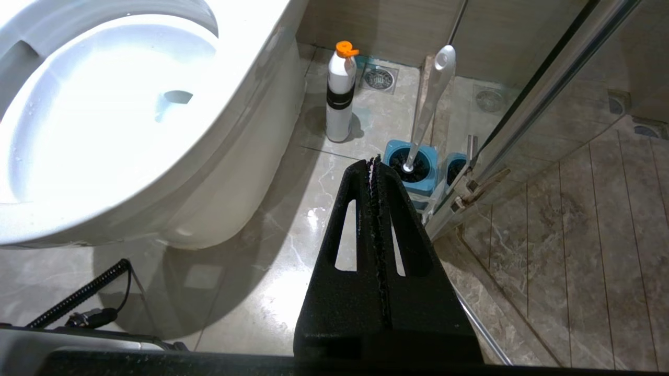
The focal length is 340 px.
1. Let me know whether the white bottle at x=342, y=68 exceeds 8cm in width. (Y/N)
N
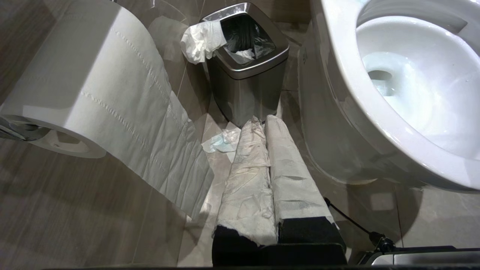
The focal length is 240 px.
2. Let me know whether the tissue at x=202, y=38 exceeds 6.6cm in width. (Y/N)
Y
